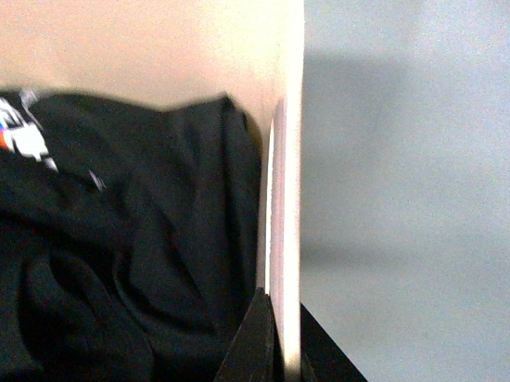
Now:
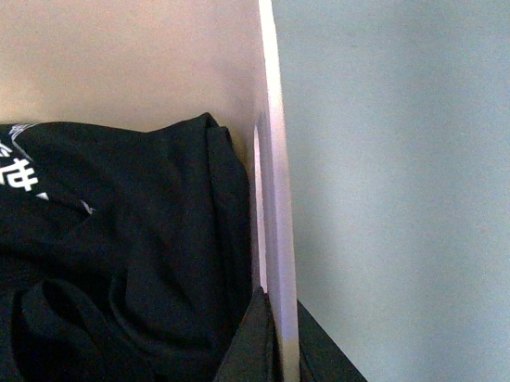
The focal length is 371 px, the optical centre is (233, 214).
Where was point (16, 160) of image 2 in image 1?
[25, 125]
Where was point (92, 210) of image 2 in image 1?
[101, 185]
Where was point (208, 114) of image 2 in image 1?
[226, 96]
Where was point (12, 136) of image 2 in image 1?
[25, 103]
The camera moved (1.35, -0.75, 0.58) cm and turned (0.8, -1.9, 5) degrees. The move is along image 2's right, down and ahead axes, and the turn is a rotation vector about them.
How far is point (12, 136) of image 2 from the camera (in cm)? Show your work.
In image 1: (25, 103)
Lens distortion: small
Without the rotation = (25, 103) rotated by (-0.8, 1.9, -5) degrees = (33, 128)
Disparity in x = 33 - 12 = 21 px
Pixels from centre = 33 - 233 = -200 px
Depth = (focal length * move right - pixels from centre * move ahead) / disparity = (371 * 1.35 - (-200) * 0.58) / 21 = (500.85 - (-116)) / 21 = 616.85 / 21 = 29.4 cm
